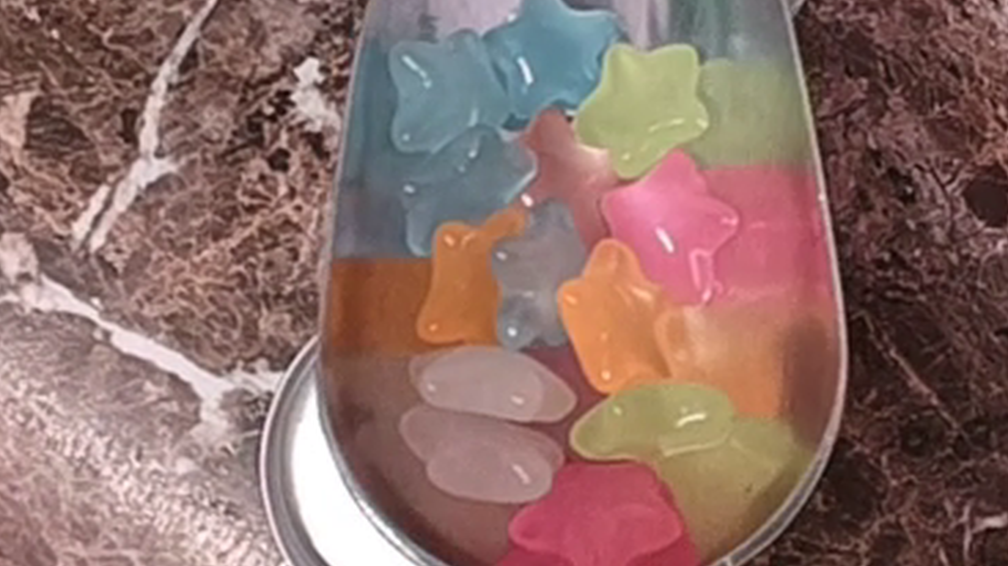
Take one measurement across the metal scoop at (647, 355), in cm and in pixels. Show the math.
Physical size ≈ 5.5 cm
Edge pixels: (322, 355), (841, 355)
Apparent size = 841 - 322 = 519 px
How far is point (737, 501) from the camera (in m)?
0.09
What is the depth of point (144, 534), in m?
0.20
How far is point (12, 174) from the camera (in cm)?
20.7
